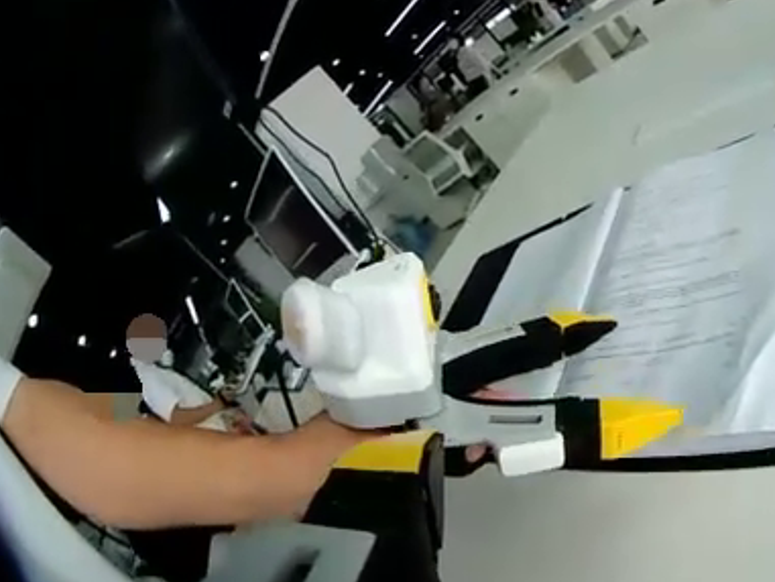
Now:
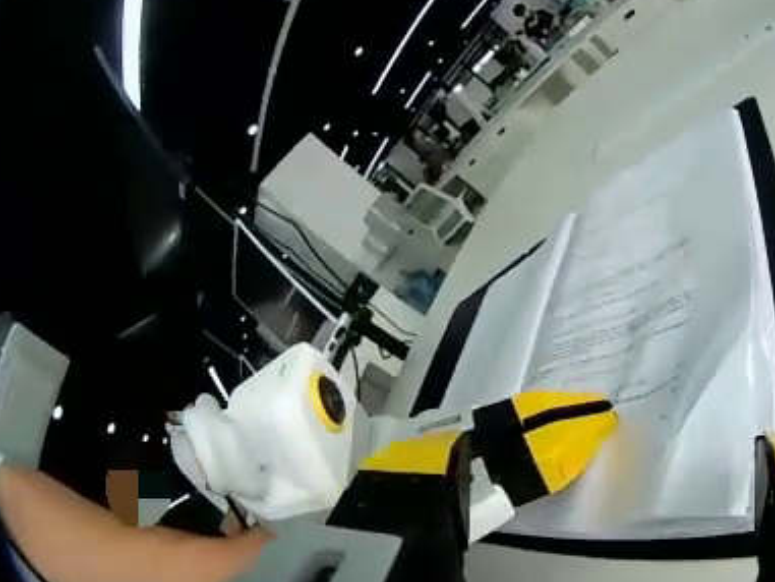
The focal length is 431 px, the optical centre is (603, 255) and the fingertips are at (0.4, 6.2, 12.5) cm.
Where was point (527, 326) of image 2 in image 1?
[577, 281]
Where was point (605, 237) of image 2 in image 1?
[657, 215]
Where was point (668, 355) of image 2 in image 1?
[720, 316]
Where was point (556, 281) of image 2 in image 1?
[606, 246]
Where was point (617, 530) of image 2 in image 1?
[672, 449]
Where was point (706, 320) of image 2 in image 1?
[757, 295]
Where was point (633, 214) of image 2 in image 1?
[684, 200]
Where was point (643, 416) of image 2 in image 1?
[702, 361]
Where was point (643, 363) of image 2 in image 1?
[697, 320]
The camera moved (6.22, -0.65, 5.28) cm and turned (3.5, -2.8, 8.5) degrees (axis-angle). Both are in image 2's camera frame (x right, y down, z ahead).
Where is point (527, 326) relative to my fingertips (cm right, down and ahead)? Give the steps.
In image 1: (577, 281)
Lens distortion: small
Without the rotation = (577, 281) rotated by (-3.5, 2.8, -8.5) degrees = (604, 309)
Shift in x = 604 - 527 = 77 px
Pixels from centre = 604 - 603 = 1 px
Depth = (focal length * move right - pixels from centre * move ahead) / shift = (431 * 6.22 - 1 * 5.28) / 77 = (2680.82 - 5.28) / 77 = 2675.54 / 77 = 34.7 cm
Right of the camera = (x - centre x) * depth / focal length = (527 - 603) * 34.7 / 431 = -6.1 cm
Down from the camera = (y - centre y) * depth / focal length = (326 - 255) * 34.7 / 431 = 5.7 cm
Offset = (right, down, depth) - fingertips = (-6.1, 5.7, 34.7) - (0.4, 6.2, 12.5) = (-6.5, -0.5, 22.2) cm
Between the fingers? no
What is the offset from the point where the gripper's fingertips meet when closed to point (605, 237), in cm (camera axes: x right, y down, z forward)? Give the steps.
In image 1: (657, 215)
Lens distortion: small
Without the rotation = (657, 215) rotated by (-3.5, 2.8, -8.5) degrees = (674, 232)
Shift in x = 674 - 605 = 69 px
Pixels from centre = 674 - 603 = 71 px
Depth = (focal length * move right - pixels from centre * move ahead) / shift = (431 * 6.22 - 71 * 5.28) / 69 = (2680.82 - 374.88) / 69 = 2305.94 / 69 = 33.4 cm
Right of the camera = (x - centre x) * depth / focal length = (605 - 603) * 33.4 / 431 = 0.2 cm
Down from the camera = (y - centre y) * depth / focal length = (237 - 255) * 33.4 / 431 = -1.4 cm
Offset = (right, down, depth) - fingertips = (0.2, -1.4, 33.4) - (0.4, 6.2, 12.5) = (-0.2, -7.6, 20.9) cm
Between the fingers? no
